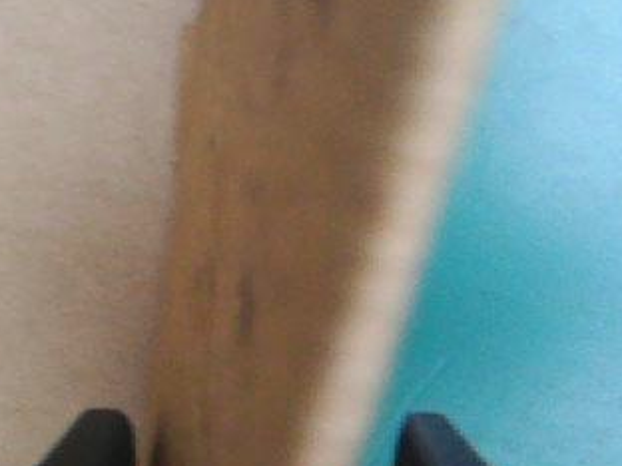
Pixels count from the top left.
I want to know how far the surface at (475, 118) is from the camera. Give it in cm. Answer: about 14.8 cm
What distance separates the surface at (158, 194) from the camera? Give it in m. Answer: about 0.150 m
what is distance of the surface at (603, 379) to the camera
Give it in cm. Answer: about 15.6 cm
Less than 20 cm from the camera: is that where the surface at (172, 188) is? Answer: yes
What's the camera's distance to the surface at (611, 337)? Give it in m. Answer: about 0.155 m
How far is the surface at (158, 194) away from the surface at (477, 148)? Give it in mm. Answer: about 49 mm
